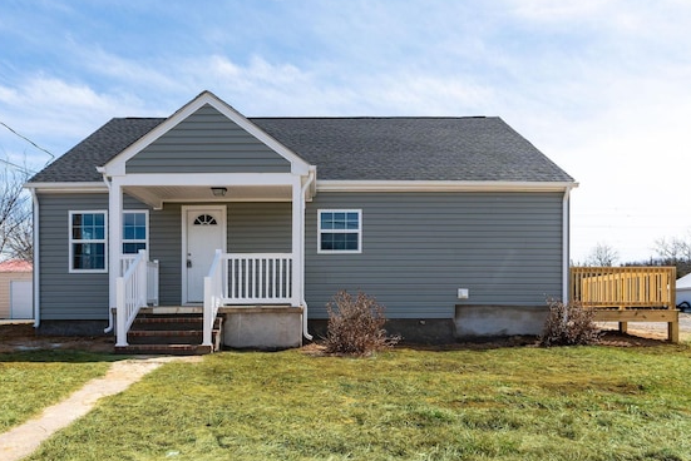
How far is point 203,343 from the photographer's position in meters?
8.91

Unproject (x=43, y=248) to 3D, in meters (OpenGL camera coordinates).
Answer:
(-6.41, -0.39, -11.32)

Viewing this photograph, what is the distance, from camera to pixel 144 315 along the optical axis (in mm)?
9779

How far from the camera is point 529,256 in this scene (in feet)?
38.2

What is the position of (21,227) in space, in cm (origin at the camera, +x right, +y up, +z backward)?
(-1509, 15, -2485)

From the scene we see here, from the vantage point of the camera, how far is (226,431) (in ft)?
14.3

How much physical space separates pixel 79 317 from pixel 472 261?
331 inches

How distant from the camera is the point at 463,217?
38.1 ft

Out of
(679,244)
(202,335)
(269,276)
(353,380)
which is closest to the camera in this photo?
(353,380)

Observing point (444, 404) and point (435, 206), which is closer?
point (444, 404)

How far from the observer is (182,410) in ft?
16.6

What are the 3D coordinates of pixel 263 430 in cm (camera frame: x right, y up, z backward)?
(-67, -163, -441)

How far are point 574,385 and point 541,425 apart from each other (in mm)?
2187

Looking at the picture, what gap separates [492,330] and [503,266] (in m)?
1.36

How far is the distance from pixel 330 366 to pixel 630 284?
7111 mm

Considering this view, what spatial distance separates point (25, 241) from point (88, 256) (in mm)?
17884

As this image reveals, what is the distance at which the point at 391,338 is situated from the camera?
10764 millimetres

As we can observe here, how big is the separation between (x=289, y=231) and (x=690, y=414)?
7944mm

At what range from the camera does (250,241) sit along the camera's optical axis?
37.8 feet

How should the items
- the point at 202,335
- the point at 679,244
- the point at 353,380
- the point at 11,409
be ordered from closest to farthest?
the point at 11,409 < the point at 353,380 < the point at 202,335 < the point at 679,244

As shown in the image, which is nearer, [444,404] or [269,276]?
[444,404]

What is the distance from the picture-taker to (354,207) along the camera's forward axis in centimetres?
1148

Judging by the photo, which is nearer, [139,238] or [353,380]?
[353,380]
